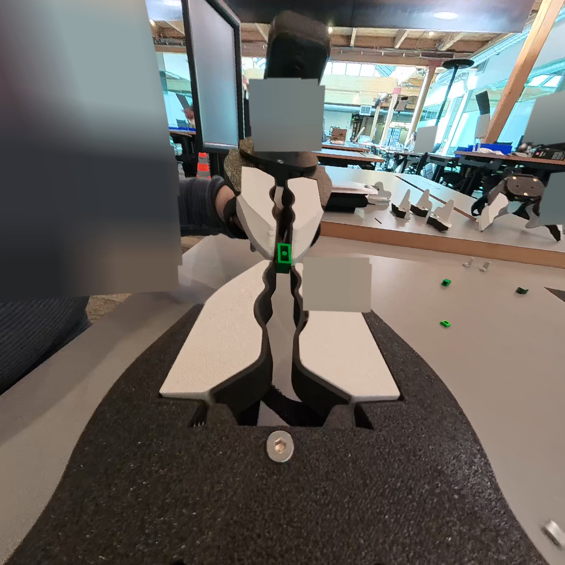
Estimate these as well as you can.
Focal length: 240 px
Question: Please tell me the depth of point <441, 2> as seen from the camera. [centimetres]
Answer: I'd estimate 341.0 centimetres.

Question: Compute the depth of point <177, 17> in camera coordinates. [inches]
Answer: Depth: 150.9 inches.

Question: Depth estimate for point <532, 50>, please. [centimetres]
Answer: The depth is 332.6 centimetres.

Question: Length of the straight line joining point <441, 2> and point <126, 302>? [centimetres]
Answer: approx 569.1 centimetres

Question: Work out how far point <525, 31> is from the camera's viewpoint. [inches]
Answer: About 154.1 inches from the camera.

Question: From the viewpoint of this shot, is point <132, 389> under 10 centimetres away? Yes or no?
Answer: yes

